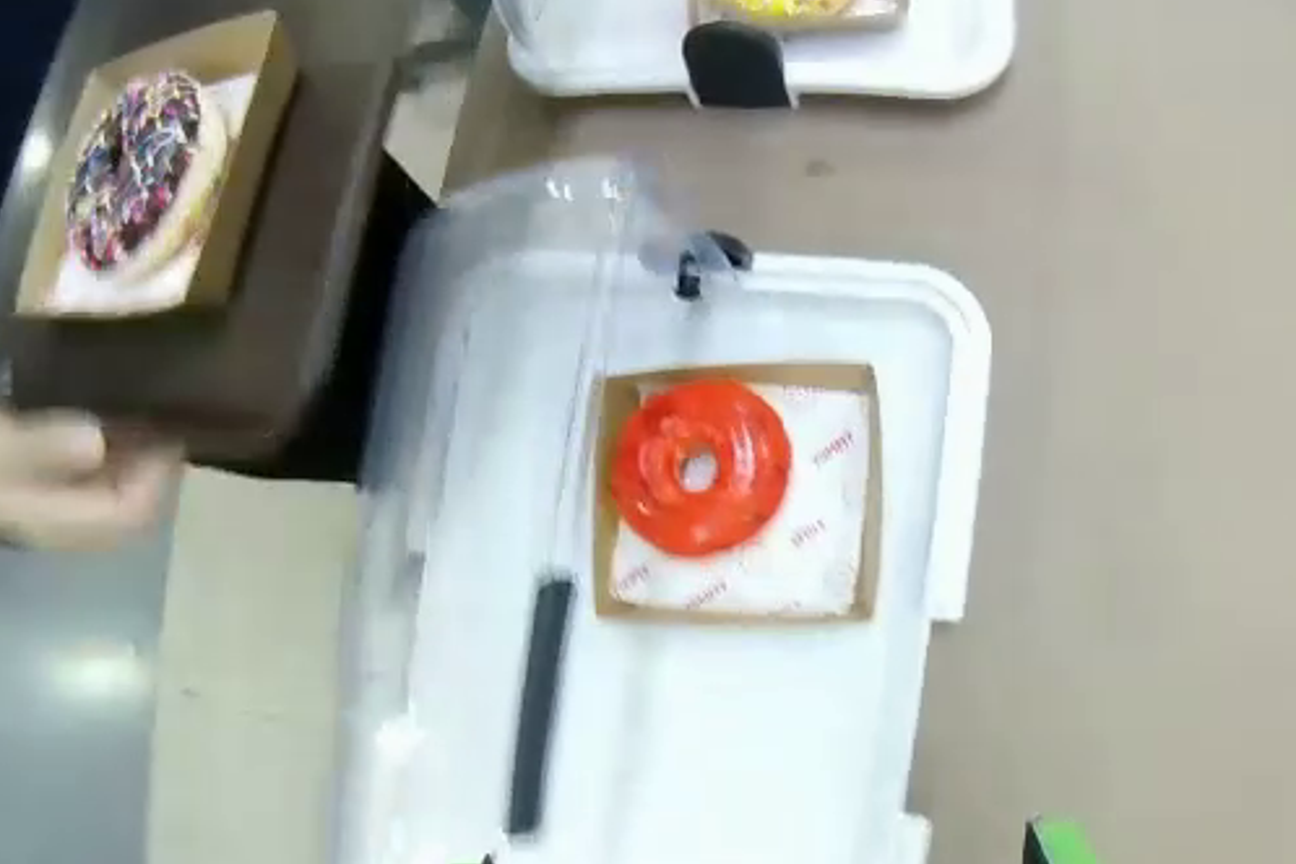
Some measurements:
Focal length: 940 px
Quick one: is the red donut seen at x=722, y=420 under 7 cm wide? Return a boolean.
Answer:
false
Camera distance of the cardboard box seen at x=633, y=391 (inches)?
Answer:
19.0 in
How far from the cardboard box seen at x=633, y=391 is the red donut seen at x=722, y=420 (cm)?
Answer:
5.2 cm
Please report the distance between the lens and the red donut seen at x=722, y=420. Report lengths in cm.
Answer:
46.6 cm
